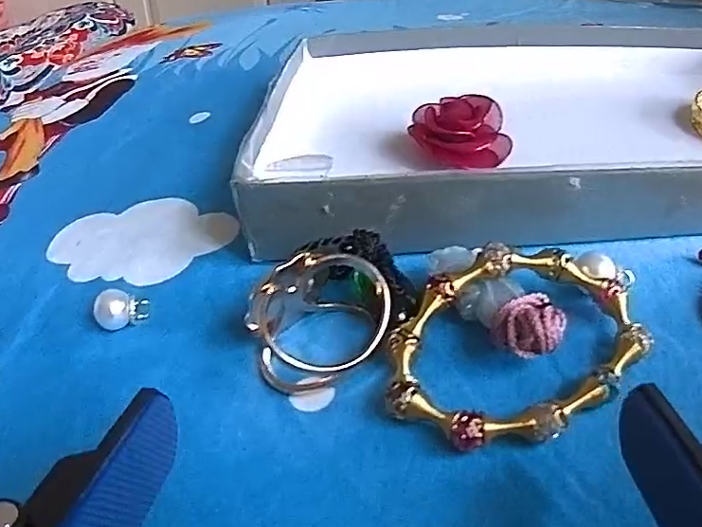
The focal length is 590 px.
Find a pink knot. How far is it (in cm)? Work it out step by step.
Pixel: (530, 324)
Edge pixels: (507, 348), (552, 303)
Size in pixels = √((552 − 507)² + (348 − 303)²) = 64 px
Actual size ≈ 1.7 cm
Depth = focal length × actual size / size in pixels = 590 × 1.7 / 64 = 15.7 cm
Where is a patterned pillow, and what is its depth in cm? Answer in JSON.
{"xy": [9, 63], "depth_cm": 59.5}
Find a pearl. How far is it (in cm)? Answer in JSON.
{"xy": [598, 264], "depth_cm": 17.7}
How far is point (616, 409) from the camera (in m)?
0.15
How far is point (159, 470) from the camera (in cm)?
10.4
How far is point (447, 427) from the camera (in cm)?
14.0
